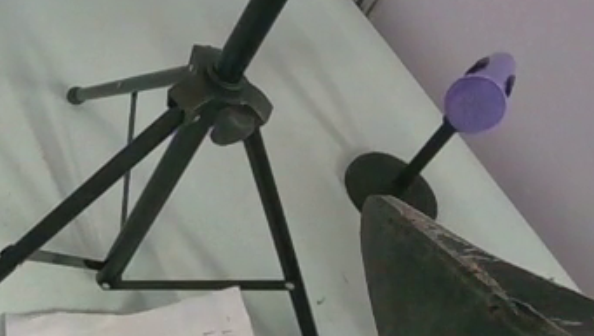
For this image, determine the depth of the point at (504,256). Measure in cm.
roughly 91.9 cm
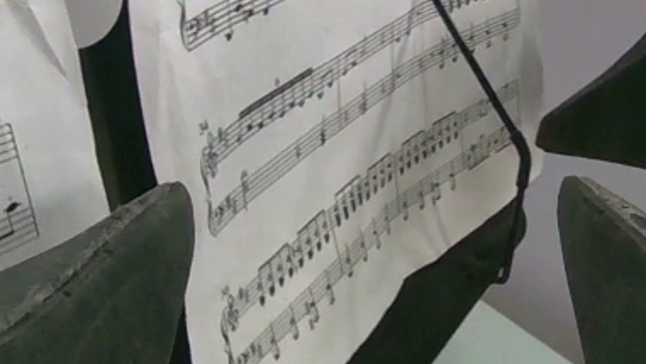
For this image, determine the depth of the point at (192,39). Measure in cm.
roughly 16.7 cm
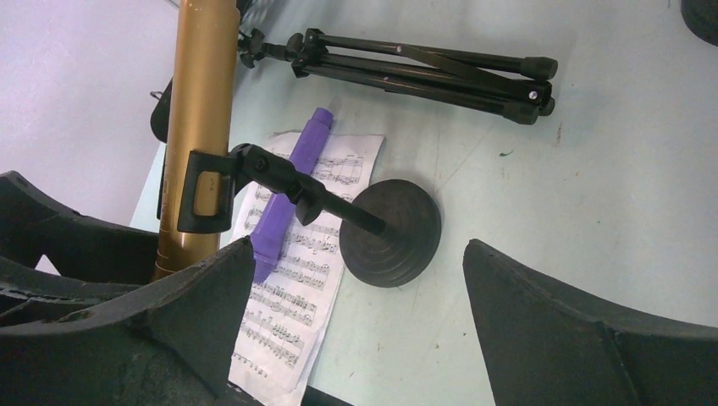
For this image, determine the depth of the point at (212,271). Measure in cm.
roughly 10.6 cm
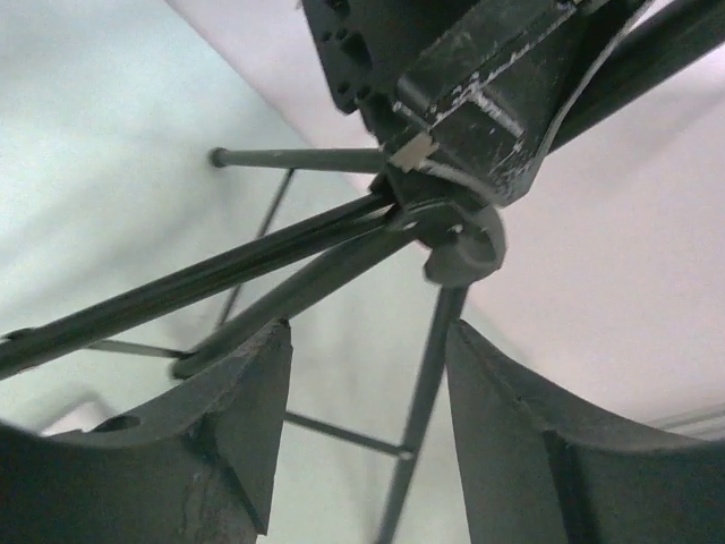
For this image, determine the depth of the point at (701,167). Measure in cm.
roughly 49.2 cm
